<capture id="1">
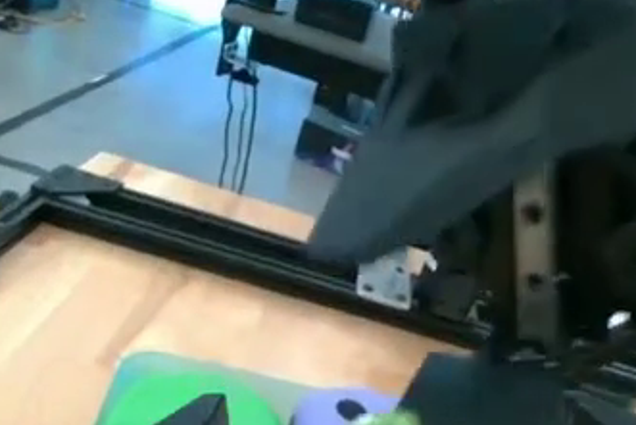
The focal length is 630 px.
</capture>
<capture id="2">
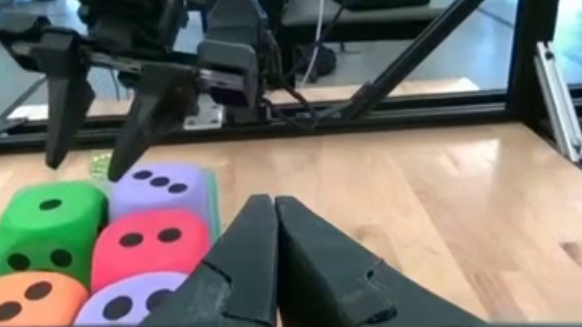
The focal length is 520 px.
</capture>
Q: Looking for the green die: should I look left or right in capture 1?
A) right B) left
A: B) left
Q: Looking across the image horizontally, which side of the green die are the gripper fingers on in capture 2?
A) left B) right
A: B) right
